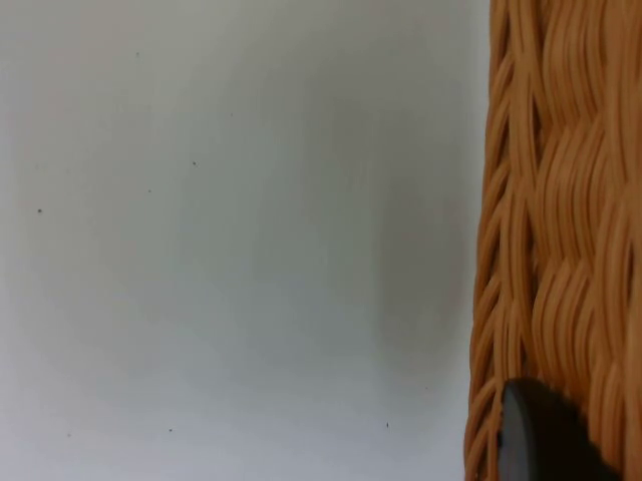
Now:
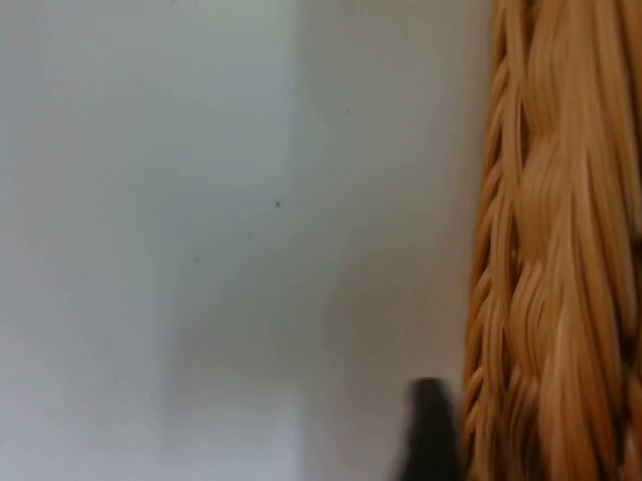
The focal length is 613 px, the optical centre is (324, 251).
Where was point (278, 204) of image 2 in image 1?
[191, 161]
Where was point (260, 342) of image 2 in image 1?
[182, 239]
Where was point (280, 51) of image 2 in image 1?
[190, 76]
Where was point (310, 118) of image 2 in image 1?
[208, 113]
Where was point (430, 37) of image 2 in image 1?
[275, 70]
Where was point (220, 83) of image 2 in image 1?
[157, 92]
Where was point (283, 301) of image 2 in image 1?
[195, 216]
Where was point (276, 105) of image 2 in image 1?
[189, 105]
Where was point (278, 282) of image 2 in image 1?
[192, 205]
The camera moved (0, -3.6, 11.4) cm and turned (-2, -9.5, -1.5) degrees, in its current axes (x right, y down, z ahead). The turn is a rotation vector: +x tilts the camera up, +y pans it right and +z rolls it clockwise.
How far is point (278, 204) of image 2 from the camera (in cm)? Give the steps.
Match in image 1: (191, 161)
Lens distortion: small
With the camera's turn undone = (191, 161) rotated by (2, 9.5, 1.5) degrees = (297, 139)
Shift in y = 139 - 204 = -65 px
Pixels from centre = 139 - 251 = -112 px
Depth = (focal length * move down - pixels from centre * move ahead) / shift = (613 * (-3.6) - (-112) * 11.4) / (-65) = (-2206.8 - (-1276.8)) / (-65) = -930 / (-65) = 14.3 cm
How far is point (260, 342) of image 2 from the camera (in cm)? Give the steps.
Match in image 1: (182, 239)
Lens distortion: small
With the camera's turn undone = (182, 239) rotated by (2, 9.5, 1.5) degrees = (287, 216)
Shift in y = 216 - 342 = -126 px
Pixels from centre = 216 - 251 = -35 px
Depth = (focal length * move down - pixels from centre * move ahead) / shift = (613 * (-3.6) - (-35) * 11.4) / (-126) = (-2206.8 - (-399)) / (-126) = -1807.8 / (-126) = 14.3 cm
